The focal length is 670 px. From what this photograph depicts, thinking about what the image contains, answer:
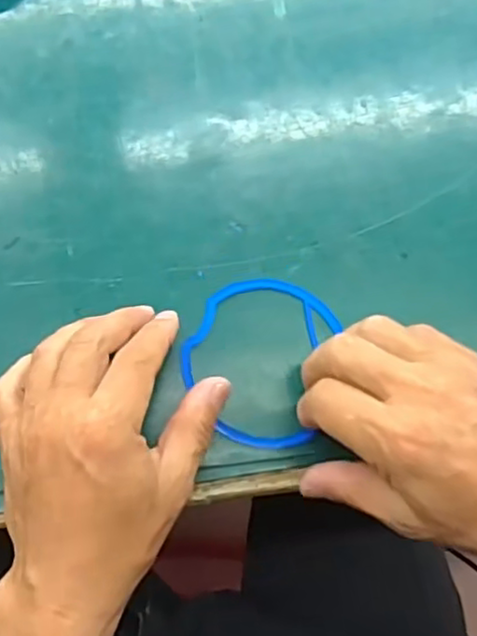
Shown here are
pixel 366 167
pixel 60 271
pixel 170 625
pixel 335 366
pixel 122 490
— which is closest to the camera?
pixel 122 490

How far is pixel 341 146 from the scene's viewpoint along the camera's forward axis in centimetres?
42.2

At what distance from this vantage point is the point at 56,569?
300 mm

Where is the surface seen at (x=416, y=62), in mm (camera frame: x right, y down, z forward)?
(114, -168, 442)

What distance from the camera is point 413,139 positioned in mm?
430

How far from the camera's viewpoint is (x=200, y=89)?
422 mm

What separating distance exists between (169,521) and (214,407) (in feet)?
0.196

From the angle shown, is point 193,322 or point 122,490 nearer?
point 122,490

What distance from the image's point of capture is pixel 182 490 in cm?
32.8

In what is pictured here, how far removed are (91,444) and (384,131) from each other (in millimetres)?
269

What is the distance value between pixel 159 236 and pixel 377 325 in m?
0.136

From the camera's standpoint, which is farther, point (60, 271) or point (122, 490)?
point (60, 271)

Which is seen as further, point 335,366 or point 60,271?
point 60,271

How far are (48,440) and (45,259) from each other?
0.399ft

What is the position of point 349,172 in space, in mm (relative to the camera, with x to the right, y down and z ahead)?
(67, -90, 418)

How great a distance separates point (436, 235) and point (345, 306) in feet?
0.249

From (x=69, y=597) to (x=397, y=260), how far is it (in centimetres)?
25.7

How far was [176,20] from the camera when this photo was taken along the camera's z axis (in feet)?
1.422

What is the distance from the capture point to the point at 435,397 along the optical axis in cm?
30.8

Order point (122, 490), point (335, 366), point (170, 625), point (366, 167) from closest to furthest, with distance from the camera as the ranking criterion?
point (122, 490), point (335, 366), point (366, 167), point (170, 625)

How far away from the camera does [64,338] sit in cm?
33.6

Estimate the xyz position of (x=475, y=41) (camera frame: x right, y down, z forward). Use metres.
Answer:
(0.154, -0.184, 0.453)

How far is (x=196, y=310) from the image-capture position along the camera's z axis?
386 millimetres
